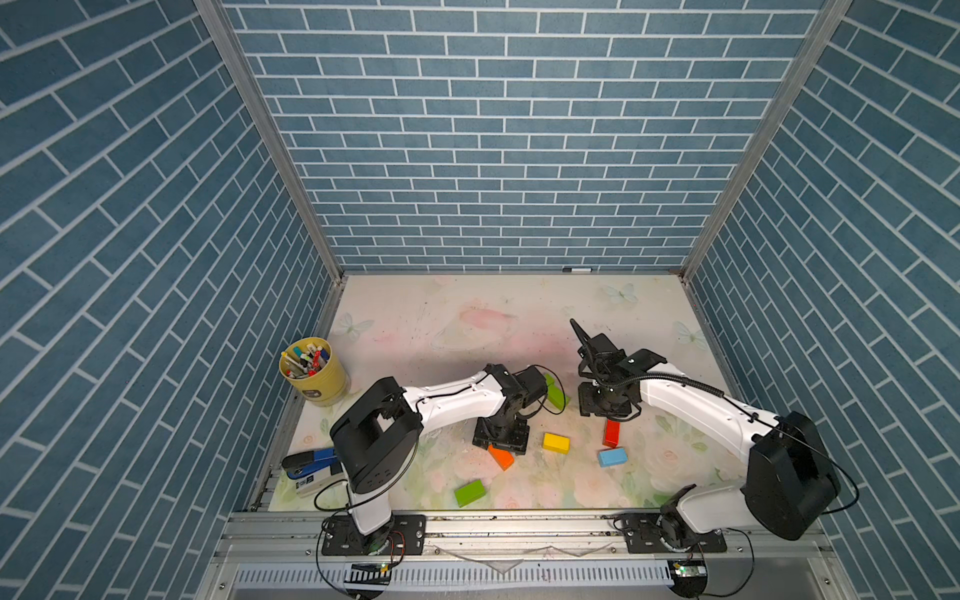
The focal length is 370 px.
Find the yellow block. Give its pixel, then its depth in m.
(551, 442), 0.859 m
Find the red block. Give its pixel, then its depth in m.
(611, 435), 0.877 m
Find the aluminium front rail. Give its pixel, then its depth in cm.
(467, 557), 73.4 cm
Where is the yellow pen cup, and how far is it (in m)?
(309, 365), 0.899 m
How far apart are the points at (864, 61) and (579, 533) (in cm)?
105.6
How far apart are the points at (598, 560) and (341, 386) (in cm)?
69.3
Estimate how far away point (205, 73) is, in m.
0.714
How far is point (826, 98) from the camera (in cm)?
75.3
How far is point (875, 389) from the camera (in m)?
0.650
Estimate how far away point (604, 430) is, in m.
0.894
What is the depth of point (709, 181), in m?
1.017
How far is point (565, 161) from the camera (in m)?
0.967
